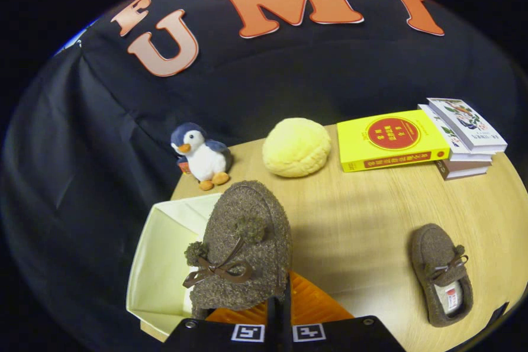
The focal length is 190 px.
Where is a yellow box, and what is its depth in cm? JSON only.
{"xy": [391, 139], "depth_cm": 38.7}
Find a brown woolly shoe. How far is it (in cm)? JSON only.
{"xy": [438, 259], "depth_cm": 20.4}
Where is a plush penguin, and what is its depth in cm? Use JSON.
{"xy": [207, 154], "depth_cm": 50.8}
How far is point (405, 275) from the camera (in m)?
0.263
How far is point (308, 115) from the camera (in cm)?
61.0
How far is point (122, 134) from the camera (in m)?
0.641
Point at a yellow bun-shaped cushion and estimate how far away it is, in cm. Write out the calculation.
Location: (296, 147)
Opposite edges: (263, 147), (331, 147)
Size in pixels = 331 - 263 = 68 px
Actual size ≈ 15.6 cm
Distance from the camera = focal length * actual size / size in pixels = 190 * 15.6 / 68 = 43.6 cm
